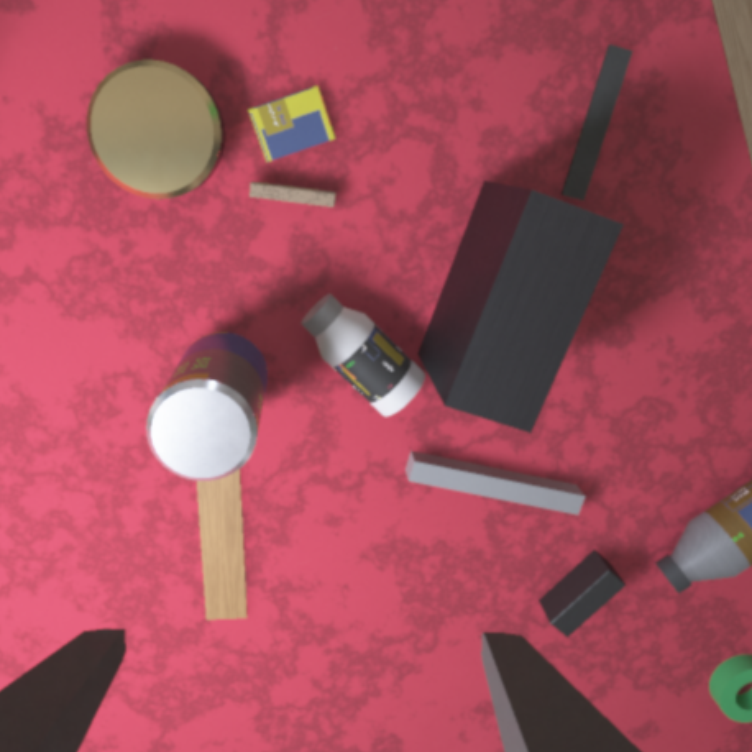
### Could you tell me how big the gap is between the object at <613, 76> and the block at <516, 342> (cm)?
0.9 cm

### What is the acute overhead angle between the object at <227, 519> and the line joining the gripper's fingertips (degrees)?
90 deg

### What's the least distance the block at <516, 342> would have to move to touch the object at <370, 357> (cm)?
0.4 cm

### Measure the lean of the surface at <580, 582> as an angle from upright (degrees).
1 deg

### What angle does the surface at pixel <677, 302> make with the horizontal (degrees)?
0 deg

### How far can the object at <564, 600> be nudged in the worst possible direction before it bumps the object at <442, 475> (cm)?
5.1 cm

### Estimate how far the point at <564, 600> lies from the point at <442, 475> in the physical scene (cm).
15.9 cm

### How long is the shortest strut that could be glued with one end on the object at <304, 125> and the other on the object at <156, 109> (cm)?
1.8 cm

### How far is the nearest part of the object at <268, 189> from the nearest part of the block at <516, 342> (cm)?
9.7 cm

